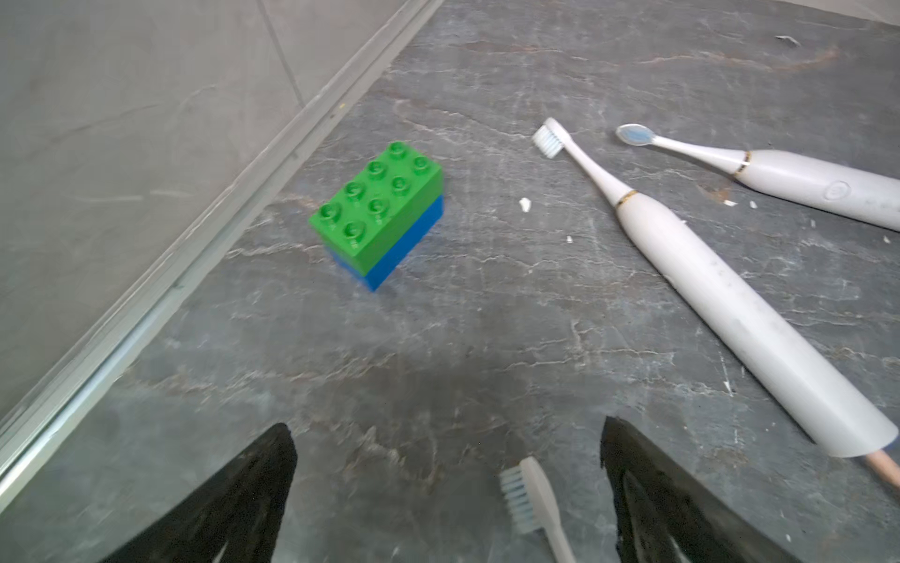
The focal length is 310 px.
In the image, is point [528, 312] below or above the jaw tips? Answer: Point [528, 312] appears above the jaw tips in the image.
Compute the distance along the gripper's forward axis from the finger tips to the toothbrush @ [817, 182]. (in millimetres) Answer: About 124 millimetres, forward only.
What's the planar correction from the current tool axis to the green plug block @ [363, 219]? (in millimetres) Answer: Go 41 millimetres left and 40 millimetres up.
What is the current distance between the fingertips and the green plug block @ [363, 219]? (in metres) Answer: Close to 0.100 metres.
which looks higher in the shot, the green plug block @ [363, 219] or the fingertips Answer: In the shot, the green plug block @ [363, 219] appears higher than the fingertips.
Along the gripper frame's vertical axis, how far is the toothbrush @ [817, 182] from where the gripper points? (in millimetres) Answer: Move 47 millimetres up.
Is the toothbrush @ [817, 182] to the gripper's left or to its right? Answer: Right, no doubt.
